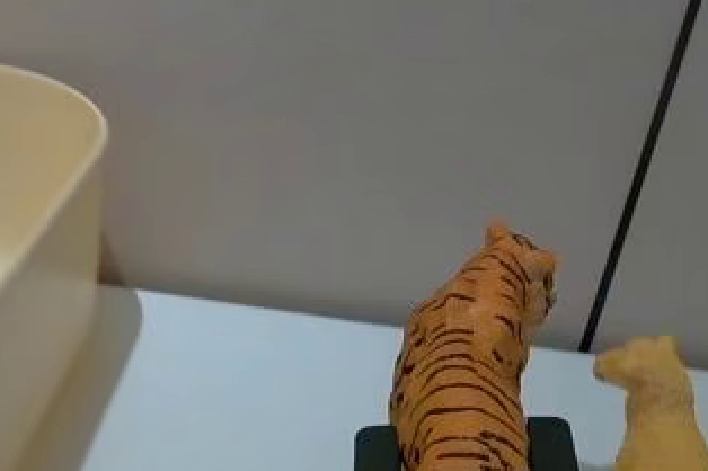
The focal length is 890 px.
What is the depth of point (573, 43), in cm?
29.1
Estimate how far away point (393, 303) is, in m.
0.35
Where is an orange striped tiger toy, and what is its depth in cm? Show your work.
Location: (470, 400)
Edges: (392, 427), (527, 436)
Apparent size = sqrt((527 - 392)^2 + (436 - 427)^2) = 135 px
Real size ≈ 2.4 cm
Distance = focal length * real size / apparent size = 890 * 2.4 / 135 = 15.8 cm
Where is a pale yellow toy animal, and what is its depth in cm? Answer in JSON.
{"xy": [668, 456], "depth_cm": 22.7}
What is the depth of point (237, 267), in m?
0.34
